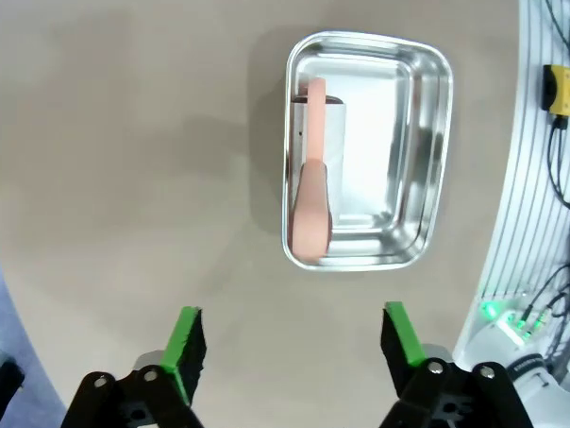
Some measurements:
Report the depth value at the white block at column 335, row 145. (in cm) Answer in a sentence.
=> The white block at column 335, row 145 is at a depth of 25.3 centimeters.
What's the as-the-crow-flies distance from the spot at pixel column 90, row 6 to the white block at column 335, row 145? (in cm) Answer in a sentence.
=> The estimated distance from the white block at column 335, row 145 to the spot at pixel column 90, row 6 is 25.1 centimeters.
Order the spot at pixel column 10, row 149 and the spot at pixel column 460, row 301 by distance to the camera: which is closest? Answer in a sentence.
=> The nearer to the camera, of the spot at pixel column 10, row 149 and the spot at pixel column 460, row 301, is the spot at pixel column 10, row 149.
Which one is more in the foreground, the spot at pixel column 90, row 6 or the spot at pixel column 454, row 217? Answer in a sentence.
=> The spot at pixel column 90, row 6 and the spot at pixel column 454, row 217 differ in depth, and the closer of them is the spot at pixel column 90, row 6.
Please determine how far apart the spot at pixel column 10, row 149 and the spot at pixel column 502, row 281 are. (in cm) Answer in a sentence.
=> As the crow flies, the spot at pixel column 10, row 149 to the spot at pixel column 502, row 281 is 77.7 centimeters.
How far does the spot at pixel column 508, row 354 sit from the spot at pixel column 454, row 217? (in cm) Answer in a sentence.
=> Measured point to point, the spot at pixel column 454, row 217 and the spot at pixel column 508, row 354 are 38.0 centimeters apart.
